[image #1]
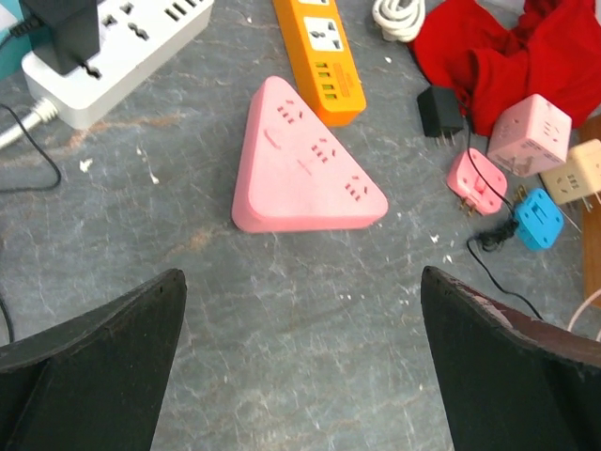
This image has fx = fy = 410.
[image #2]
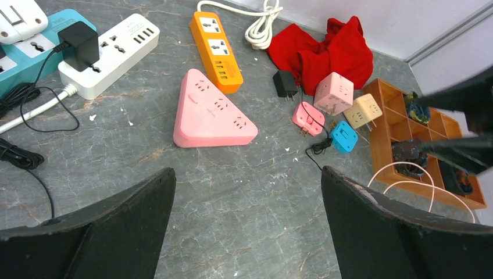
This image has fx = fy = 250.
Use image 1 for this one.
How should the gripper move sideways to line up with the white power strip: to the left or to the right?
left
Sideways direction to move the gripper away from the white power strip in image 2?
right
